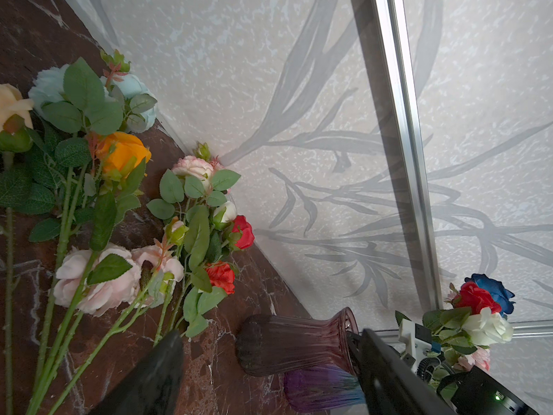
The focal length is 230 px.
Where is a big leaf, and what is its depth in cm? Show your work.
Position in the image: (105, 204)
Endpoints: (99, 250), (108, 192)
Size in the image = √((108 − 99)² + (250 − 192)²) = 59 px
Physical size ≈ 5.9 cm
Depth = focal length × physical size ÷ size in the image = 230 × 5.9 ÷ 59 = 23.0 cm
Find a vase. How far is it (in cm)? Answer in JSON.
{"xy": [282, 345], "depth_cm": 41.6}
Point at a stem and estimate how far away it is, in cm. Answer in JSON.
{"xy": [7, 156], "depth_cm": 21.9}
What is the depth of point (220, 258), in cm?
38.6
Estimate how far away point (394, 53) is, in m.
0.323
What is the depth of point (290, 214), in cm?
58.5
